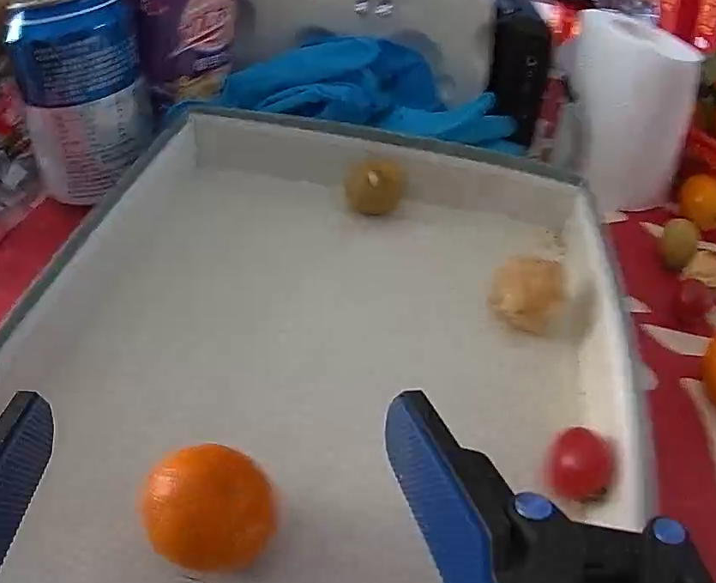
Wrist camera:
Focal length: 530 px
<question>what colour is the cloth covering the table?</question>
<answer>red with pale patterns</answer>
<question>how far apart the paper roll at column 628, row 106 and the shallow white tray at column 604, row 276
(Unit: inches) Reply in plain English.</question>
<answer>The Euclidean distance from the paper roll at column 628, row 106 to the shallow white tray at column 604, row 276 measures 4.5 inches.</answer>
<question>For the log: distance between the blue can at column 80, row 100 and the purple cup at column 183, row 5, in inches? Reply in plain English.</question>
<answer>The straight-line distance between the blue can at column 80, row 100 and the purple cup at column 183, row 5 is 2.8 inches.</answer>
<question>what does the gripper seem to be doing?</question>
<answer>it seems to be picking up or sorting small fruits in a shallow box.</answer>
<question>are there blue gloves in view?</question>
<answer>yes, there are some crumpled blue gloves at the back.</answer>
